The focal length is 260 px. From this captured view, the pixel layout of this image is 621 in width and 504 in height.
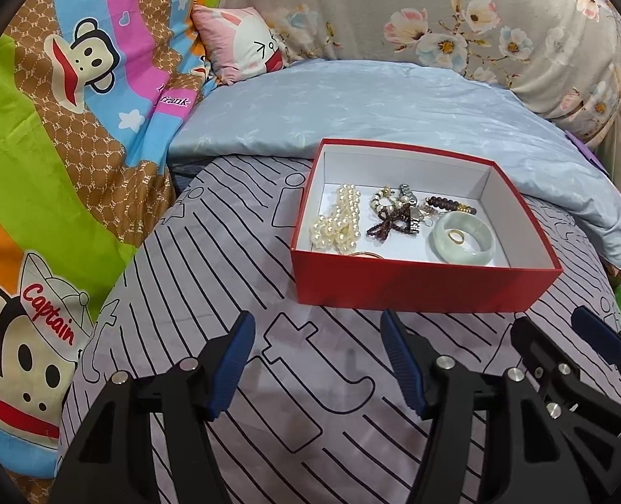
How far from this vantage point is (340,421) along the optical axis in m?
0.144

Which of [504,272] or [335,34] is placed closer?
[504,272]

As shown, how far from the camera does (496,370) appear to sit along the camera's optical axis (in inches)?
5.88

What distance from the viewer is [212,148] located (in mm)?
371

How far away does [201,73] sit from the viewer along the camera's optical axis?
52.8 centimetres

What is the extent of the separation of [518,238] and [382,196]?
17.0cm

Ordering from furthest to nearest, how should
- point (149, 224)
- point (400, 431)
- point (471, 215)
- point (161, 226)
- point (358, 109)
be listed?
point (358, 109) → point (149, 224) → point (161, 226) → point (471, 215) → point (400, 431)

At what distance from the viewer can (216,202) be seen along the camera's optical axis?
30.1 cm

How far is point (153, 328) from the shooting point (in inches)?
7.41

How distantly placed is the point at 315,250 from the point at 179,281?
0.135m

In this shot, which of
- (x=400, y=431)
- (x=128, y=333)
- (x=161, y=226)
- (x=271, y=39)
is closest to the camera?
(x=400, y=431)

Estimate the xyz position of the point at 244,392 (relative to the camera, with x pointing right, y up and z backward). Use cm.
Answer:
(-4.8, -10.1, -15.9)

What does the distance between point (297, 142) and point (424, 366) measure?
1.119 feet

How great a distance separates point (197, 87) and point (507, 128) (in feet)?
2.552

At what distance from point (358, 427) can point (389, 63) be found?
3.667 feet

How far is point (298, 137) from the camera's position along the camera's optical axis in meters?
0.349

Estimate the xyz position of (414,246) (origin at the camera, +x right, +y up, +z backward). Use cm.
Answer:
(10.5, 0.6, -24.3)

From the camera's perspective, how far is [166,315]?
7.78 inches

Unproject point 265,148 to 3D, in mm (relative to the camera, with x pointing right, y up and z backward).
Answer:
(-68, 156, -357)

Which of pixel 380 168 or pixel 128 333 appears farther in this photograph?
pixel 380 168

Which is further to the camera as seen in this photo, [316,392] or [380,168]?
[380,168]

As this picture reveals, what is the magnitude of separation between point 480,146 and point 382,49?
29.90 inches

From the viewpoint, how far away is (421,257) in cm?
23.3
